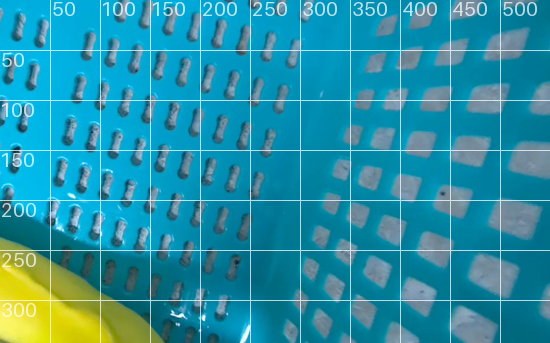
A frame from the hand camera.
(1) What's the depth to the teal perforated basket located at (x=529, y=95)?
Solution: 10.2 centimeters
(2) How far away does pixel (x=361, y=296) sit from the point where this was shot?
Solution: 13.0 centimeters
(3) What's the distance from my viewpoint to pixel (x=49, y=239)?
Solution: 14.2 centimeters
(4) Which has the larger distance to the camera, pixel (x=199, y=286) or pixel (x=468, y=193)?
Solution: pixel (x=199, y=286)
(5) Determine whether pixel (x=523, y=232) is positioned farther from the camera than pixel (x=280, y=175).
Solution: no
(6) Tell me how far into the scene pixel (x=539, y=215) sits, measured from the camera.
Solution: 9.6 centimeters
